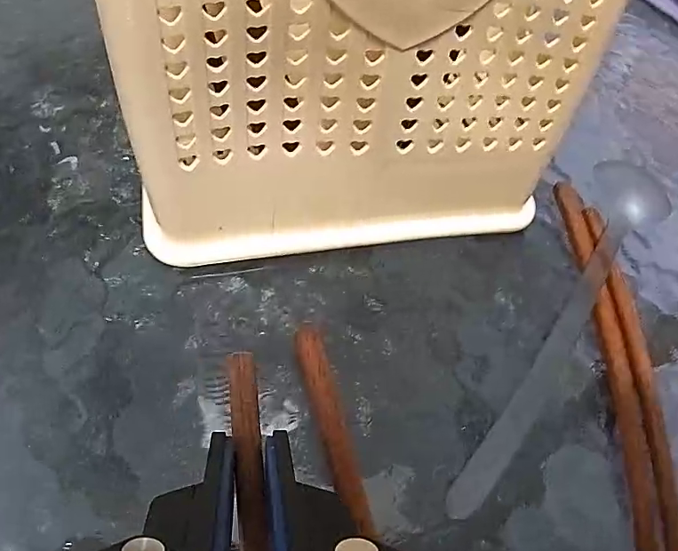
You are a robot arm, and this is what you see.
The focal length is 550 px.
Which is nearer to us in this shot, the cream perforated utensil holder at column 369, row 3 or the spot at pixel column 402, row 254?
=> the cream perforated utensil holder at column 369, row 3
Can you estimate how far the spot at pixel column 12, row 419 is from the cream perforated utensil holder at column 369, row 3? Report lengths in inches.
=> about 5.4 inches
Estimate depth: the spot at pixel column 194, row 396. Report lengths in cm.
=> about 13.8 centimetres
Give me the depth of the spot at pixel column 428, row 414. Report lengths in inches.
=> about 5.6 inches
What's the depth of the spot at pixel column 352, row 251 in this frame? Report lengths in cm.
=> about 17.4 centimetres
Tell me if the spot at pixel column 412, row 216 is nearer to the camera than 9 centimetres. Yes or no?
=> no
